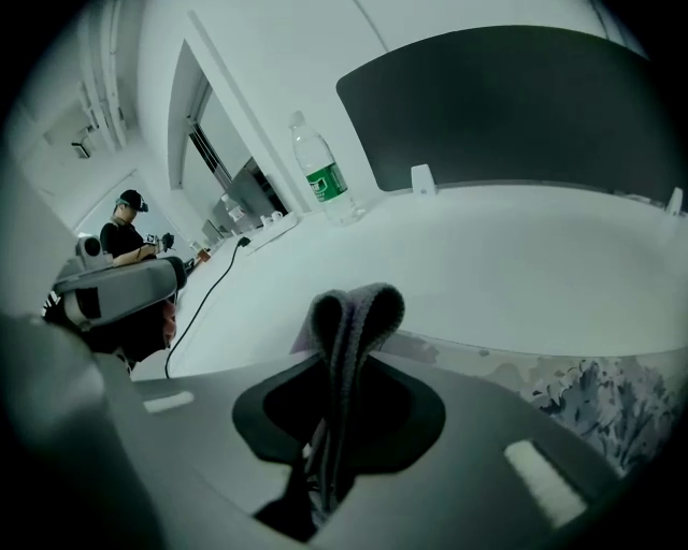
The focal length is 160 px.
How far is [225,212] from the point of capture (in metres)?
0.821

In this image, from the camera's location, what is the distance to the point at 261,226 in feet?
2.230

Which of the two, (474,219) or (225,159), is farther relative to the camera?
(225,159)

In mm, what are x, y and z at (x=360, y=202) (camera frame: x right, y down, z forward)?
(40, -167, 388)

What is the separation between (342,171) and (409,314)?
44.9 cm

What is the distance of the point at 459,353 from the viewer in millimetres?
94

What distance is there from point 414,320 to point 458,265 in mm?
76

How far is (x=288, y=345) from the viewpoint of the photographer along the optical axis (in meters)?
0.165

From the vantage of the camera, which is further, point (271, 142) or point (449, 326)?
point (271, 142)

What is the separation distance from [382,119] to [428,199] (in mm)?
162

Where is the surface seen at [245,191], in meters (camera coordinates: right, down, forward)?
(-0.391, -0.306, 0.549)

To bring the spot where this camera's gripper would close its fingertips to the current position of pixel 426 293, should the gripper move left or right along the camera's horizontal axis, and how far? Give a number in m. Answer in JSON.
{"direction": "right", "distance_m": 0.083}

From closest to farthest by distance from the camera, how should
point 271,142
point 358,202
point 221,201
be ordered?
point 358,202 → point 271,142 → point 221,201

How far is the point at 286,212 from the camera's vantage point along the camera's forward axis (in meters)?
0.645

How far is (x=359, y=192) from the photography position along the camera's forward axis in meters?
0.463

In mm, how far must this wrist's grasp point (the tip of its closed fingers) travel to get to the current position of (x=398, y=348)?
52

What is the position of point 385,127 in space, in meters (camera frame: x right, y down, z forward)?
(0.069, -0.243, 0.221)

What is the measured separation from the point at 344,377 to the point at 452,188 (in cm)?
34.5

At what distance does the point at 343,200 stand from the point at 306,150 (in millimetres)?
106

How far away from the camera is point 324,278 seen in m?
0.226

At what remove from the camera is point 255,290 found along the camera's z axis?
0.292 m

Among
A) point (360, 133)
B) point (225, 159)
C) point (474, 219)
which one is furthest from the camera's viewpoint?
point (225, 159)

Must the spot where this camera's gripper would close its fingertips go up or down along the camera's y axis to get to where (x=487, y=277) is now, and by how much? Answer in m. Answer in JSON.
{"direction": "up", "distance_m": 0.045}

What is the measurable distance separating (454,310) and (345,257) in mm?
161

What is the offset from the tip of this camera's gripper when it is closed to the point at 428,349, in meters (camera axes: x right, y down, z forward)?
(0.070, 0.008, 0.000)

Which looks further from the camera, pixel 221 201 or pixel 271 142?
pixel 221 201

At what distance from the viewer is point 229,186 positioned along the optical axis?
1.862 ft
